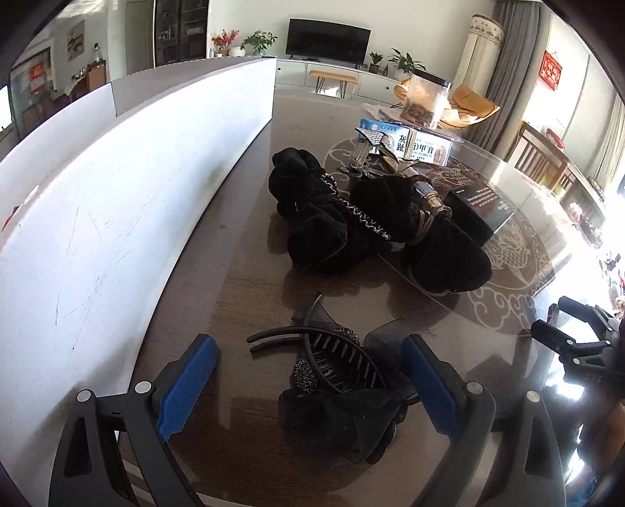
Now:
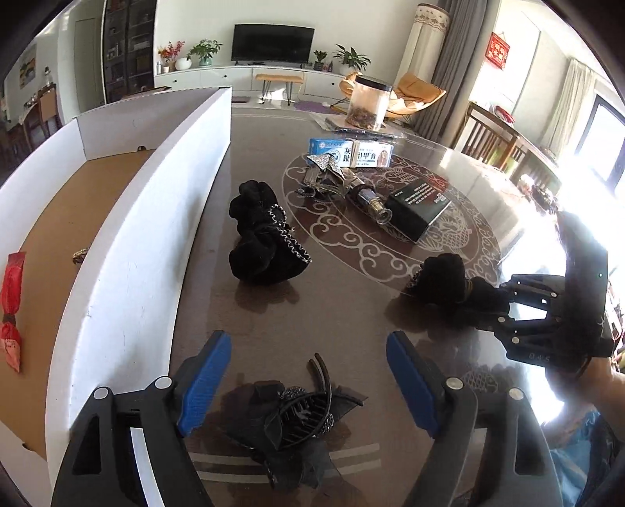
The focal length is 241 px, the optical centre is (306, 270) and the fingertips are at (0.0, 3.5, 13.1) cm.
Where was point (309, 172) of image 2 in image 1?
[357, 148]
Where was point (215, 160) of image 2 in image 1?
[249, 132]
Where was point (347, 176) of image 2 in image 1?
[401, 165]
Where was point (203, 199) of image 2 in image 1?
[226, 167]
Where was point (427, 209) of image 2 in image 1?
[490, 215]
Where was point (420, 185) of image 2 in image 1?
[482, 188]
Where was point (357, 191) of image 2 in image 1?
[412, 182]
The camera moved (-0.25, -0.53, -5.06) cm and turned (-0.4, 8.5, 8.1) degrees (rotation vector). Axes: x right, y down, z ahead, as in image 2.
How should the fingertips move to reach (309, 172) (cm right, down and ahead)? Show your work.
Same point in image 1: (357, 148)
Lens distortion: too large to triangulate
Estimated depth: about 23.2 cm
Right of the camera: about 0.4 cm
Down from the camera: about -10.0 cm
From the fingertips = (right, down, depth) - fingertips = (0.4, -10.0, 23.2) - (0.0, 3.5, 13.1) = (0.4, -13.5, 10.1) cm
Is that point where the fingertips would close? no
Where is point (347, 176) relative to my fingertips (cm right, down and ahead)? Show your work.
Same point in image 1: (401, 165)
Lens distortion: too large to triangulate
Estimated depth: about 24.6 cm
Right of the camera: about 4.5 cm
Down from the camera: about -10.3 cm
From the fingertips = (right, down, depth) - fingertips = (4.5, -10.3, 24.6) - (0.0, 3.5, 13.1) = (4.5, -13.8, 11.5) cm
Is that point where the fingertips would close? no
